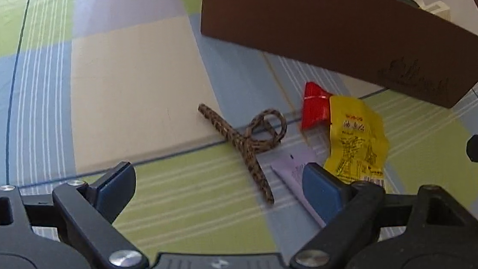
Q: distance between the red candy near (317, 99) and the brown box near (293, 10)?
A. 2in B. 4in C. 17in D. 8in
B
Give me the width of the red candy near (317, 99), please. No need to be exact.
1in.
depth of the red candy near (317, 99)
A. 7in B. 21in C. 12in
C
